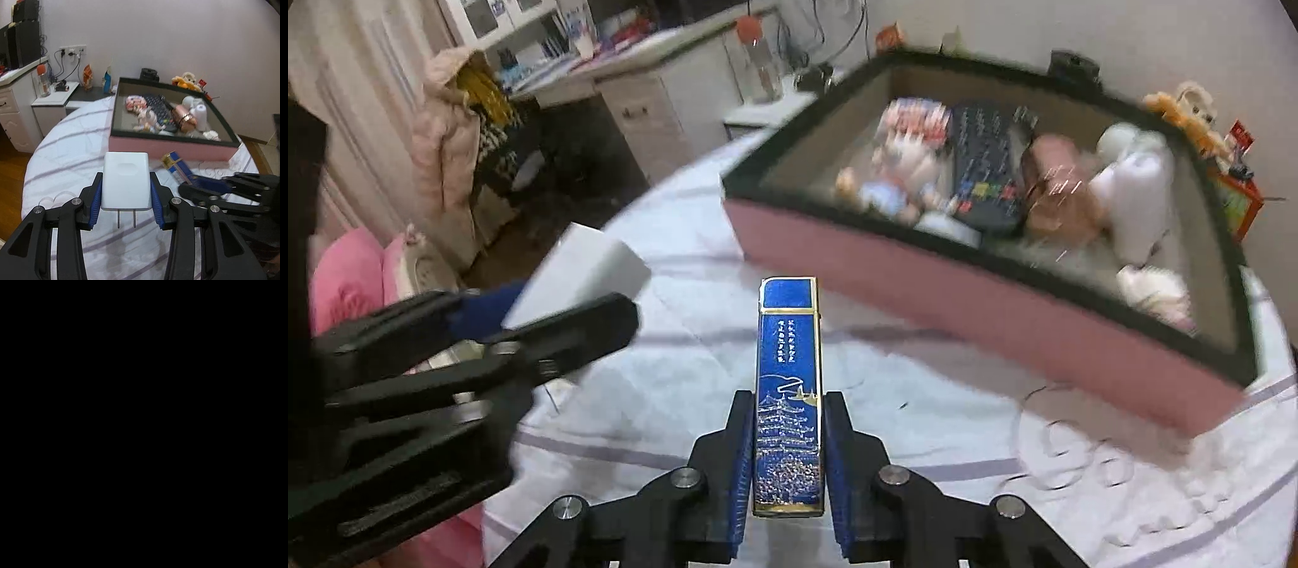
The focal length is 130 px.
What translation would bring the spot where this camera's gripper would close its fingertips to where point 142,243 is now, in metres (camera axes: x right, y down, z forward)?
(0.022, 0.096, 0.003)

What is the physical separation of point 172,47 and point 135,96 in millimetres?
903

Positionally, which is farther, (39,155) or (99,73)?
(99,73)

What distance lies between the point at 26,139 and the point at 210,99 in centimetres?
156.8

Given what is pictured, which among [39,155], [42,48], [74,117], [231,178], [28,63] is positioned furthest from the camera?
[42,48]

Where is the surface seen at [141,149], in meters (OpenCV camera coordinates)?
(0.002, 0.015, 0.214)

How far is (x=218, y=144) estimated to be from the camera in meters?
0.22

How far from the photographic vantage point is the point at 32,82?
0.67 metres

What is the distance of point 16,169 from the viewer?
2.476 ft

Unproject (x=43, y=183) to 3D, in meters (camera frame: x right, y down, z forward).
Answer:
(-0.145, 0.066, 0.156)

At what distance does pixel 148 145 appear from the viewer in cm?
21.0

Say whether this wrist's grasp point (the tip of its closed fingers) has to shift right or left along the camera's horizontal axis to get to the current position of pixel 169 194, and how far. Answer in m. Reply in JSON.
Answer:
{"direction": "right", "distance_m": 0.037}

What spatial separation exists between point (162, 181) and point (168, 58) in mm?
1083

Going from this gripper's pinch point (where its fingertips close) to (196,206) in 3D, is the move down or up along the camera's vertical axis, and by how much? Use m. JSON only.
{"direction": "down", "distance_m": 0.034}

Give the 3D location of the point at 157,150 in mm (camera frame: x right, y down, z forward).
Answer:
(29, 17, 218)

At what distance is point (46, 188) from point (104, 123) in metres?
0.18

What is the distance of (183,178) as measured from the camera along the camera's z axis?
14.4cm

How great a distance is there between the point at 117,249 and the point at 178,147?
0.588 feet

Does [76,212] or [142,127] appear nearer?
[76,212]

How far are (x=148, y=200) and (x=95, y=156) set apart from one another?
145 mm

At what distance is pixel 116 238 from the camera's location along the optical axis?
5.19 inches

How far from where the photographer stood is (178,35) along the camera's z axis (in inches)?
31.73

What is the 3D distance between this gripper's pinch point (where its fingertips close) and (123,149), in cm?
8.6

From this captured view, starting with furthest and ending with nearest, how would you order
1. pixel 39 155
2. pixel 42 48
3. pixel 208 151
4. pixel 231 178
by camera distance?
pixel 42 48 > pixel 208 151 > pixel 39 155 > pixel 231 178

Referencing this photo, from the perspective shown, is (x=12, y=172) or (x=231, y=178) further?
(x=12, y=172)

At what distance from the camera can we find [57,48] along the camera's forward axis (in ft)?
2.52

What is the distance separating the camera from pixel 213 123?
340 mm
